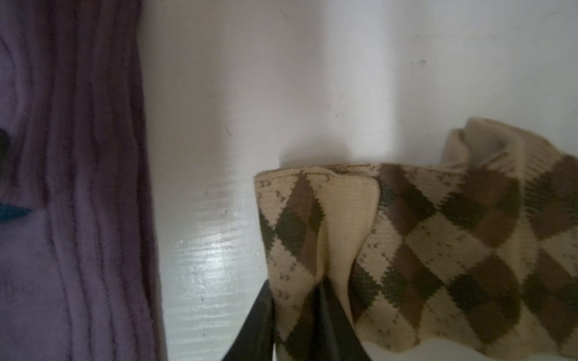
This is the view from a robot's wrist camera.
> Range to the worktop seen at (212, 256)? Tell me briefly.
It's about 10.5 centimeters away.
> quick q: the crumpled argyle sock seen at (438, 250) under 21 centimeters from the cam? Yes or no?
Yes
> How far is the spot at pixel (138, 124) from me, looking through this camera? Tell me briefly.
Close to 9.9 centimeters.
> If I'm looking through this camera, how far away is the spot at pixel (378, 244)? Tell me briefly.
Somewhere near 9.1 centimeters.
> How far apart, point to point, are the worktop seen at (212, 256) and the spot at pixel (138, 124)? Tell me briefly.
I get 7.1 centimeters.
> What's the camera's distance to the spot at pixel (308, 39)? Tell me briefly.
That's 9.5 centimeters.
